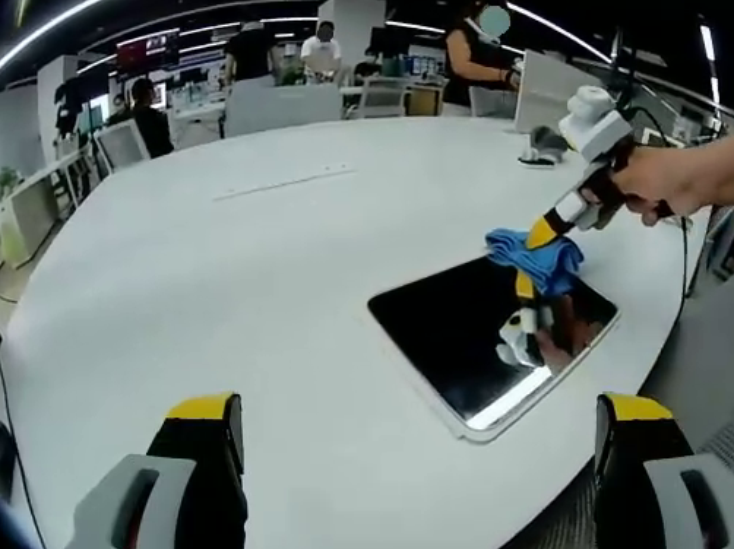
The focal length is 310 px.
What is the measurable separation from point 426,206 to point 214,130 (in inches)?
103.52

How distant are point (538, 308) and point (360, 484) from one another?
233mm

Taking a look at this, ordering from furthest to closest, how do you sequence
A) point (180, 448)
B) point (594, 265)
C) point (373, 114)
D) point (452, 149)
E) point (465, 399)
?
point (373, 114), point (452, 149), point (594, 265), point (465, 399), point (180, 448)

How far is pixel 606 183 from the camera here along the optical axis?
227mm

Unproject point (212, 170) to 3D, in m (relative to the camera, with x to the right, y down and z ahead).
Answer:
(-0.427, -0.277, 0.735)

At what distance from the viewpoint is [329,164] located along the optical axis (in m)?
0.677

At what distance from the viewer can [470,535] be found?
0.422ft

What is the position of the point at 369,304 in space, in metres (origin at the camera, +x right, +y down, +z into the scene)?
(0.002, 0.029, 0.298)

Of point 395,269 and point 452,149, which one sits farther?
point 452,149

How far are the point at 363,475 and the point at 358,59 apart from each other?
542.7cm

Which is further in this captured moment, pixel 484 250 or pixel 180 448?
pixel 484 250

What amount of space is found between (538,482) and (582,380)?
0.105 meters

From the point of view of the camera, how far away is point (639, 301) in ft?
0.894

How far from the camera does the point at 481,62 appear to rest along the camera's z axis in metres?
1.353

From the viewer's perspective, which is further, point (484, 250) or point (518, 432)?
point (484, 250)

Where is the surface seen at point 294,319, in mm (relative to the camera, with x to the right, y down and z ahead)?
(-70, 42, 289)

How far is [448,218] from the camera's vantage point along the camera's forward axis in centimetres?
44.6

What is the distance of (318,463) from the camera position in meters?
0.178

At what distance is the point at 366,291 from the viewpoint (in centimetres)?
31.8

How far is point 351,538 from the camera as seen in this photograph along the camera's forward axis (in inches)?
5.33

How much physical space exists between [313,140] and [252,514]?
0.941 m

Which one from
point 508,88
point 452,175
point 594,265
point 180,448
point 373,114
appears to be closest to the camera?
point 180,448

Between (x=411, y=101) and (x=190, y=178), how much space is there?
389.7cm
